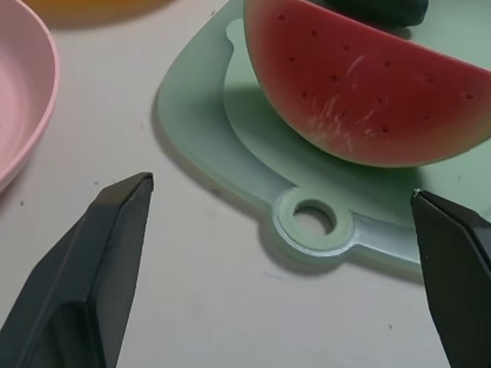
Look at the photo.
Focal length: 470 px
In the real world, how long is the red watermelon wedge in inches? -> 4.5
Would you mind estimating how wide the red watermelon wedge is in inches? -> 2.3
